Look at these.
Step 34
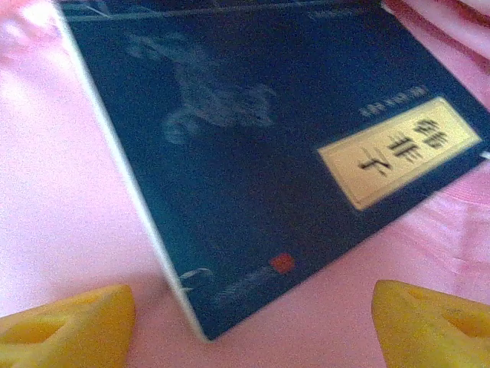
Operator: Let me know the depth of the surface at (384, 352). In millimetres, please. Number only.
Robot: 86
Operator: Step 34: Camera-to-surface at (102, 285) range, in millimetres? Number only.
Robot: 99
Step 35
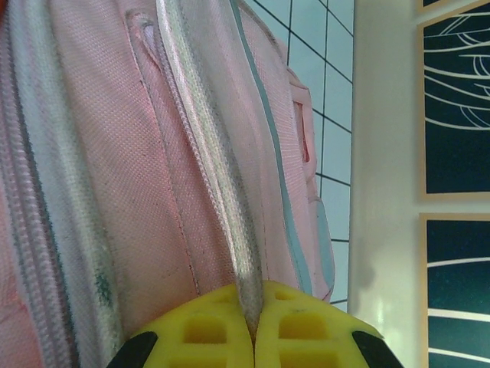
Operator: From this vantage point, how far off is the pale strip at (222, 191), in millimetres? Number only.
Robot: 79
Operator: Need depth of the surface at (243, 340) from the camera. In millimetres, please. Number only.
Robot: 60
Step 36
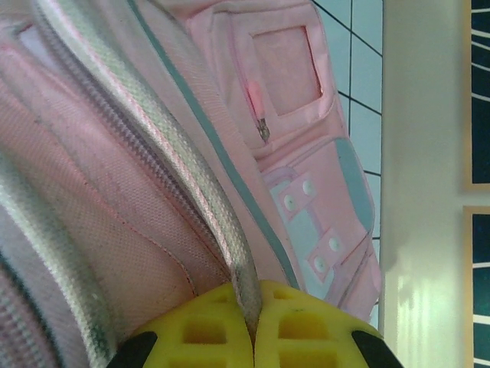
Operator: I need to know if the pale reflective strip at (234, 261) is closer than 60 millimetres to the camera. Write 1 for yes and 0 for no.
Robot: 0
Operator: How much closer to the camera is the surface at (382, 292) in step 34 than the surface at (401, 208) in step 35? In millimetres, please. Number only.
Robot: 433
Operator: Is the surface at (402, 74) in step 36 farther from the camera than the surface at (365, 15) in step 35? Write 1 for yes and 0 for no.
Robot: 0
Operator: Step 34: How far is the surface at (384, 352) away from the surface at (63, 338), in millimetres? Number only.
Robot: 83
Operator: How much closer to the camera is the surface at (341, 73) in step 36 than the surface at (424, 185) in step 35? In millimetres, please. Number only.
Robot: 87
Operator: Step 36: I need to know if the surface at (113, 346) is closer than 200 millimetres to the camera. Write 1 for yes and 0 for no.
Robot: 1
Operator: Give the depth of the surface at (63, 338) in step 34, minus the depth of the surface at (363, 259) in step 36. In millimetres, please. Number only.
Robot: -251
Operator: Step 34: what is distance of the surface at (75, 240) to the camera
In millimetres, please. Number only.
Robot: 101
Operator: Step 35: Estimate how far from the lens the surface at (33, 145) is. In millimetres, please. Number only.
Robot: 77
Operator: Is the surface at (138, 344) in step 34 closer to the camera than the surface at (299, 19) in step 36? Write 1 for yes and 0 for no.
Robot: 1
